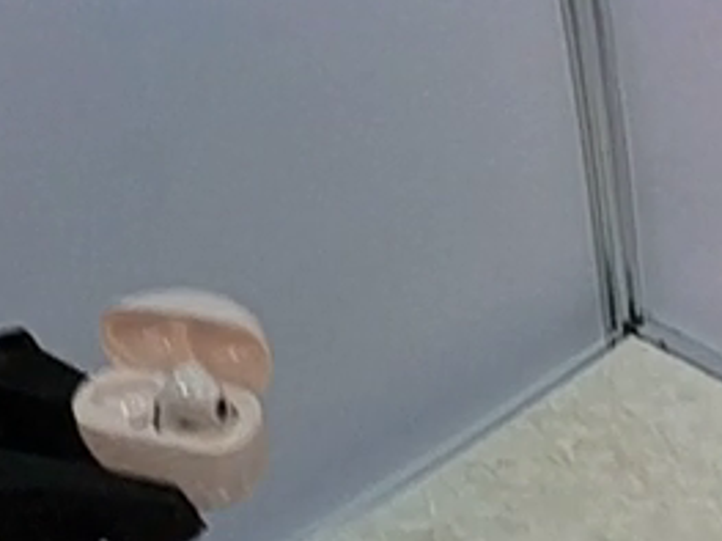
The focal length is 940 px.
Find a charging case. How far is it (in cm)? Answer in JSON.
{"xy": [160, 333], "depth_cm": 21.8}
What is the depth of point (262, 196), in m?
0.68
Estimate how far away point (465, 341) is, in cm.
82.7
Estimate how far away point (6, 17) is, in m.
0.55
